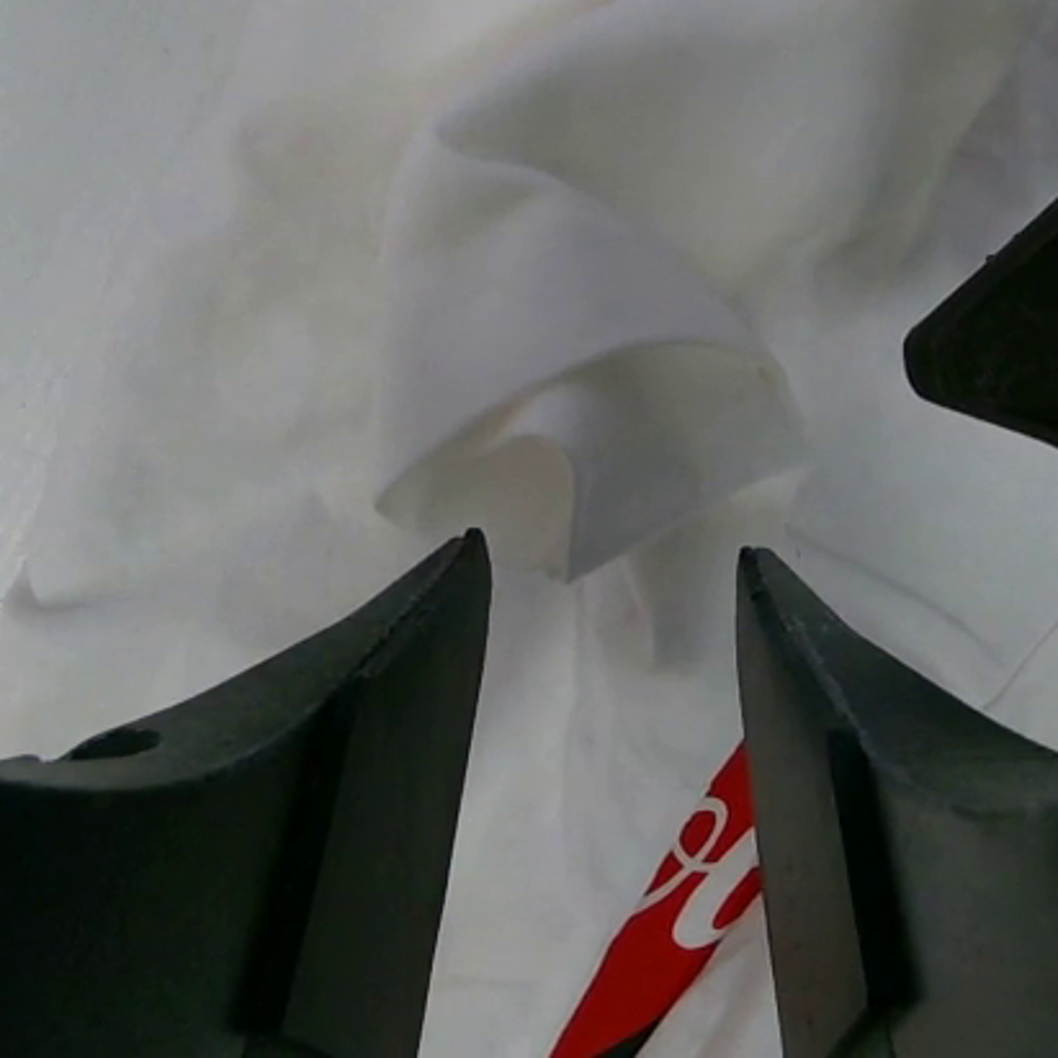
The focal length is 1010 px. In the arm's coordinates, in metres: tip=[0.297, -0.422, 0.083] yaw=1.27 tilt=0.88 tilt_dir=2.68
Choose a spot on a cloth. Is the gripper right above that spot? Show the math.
Cloth: at (598, 155)
Spot straight below the gripper: (608, 565)
Error right in the picture ≈ 0.001 m
Error up in the picture ≈ 0.065 m
Picture right, in the arm's axes = (cos(yaw), sin(yaw)) = (cos(1.27), sin(1.27)) = (0.296, 0.955)
Picture up, in the arm's axes = (-sin(yaw), cos(yaw)) = (-0.955, 0.296)
Move = error right × picture right + error up × picture up = 0.001 × (0.296, 0.955) + 0.065 × (-0.955, 0.296) = (-0.062, 0.020) m
New position = tip + move = (0.297, -0.422) + (-0.062, 0.020) = (0.235, -0.402) m
Distance to move = √((-0.062)² + 0.020²) = 0.065 m
Lined up (within 0.02 m)? 0.065 ≥ 0.02, so no
